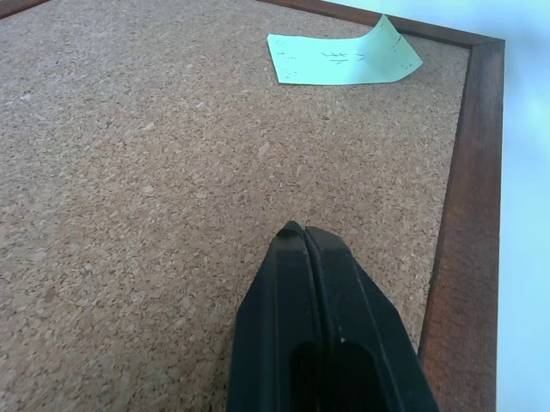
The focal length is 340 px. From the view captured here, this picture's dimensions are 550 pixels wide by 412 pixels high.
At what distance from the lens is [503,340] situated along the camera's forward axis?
93 mm

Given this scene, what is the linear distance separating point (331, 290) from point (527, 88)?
17.7 centimetres

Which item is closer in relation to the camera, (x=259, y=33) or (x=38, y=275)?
(x=38, y=275)

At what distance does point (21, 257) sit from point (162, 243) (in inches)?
1.59

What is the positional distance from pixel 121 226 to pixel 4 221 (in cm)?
3.7

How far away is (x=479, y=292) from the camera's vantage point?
0.319 feet

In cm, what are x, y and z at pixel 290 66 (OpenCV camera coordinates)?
(0.8, -7.4, 17.4)

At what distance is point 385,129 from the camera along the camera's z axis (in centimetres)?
14.4

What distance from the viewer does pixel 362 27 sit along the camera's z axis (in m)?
0.210

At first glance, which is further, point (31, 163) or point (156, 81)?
point (156, 81)

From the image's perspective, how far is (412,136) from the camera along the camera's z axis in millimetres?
142

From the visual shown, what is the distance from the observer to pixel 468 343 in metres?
0.088

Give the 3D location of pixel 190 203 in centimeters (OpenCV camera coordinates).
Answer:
(-2.8, -0.2, 11.3)

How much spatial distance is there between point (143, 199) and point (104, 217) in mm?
13

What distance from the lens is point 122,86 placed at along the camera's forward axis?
6.11 inches

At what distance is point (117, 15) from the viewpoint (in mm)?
204

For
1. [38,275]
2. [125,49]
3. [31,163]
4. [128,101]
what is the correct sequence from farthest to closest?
[125,49] > [128,101] > [31,163] > [38,275]

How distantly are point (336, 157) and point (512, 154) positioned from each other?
0.077 meters

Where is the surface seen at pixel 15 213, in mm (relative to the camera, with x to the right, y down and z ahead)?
(-84, 2, 107)

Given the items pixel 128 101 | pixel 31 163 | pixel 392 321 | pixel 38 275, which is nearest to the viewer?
pixel 392 321

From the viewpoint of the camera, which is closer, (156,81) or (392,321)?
(392,321)

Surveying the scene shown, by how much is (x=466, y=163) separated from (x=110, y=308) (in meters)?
0.134

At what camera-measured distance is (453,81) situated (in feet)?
0.571
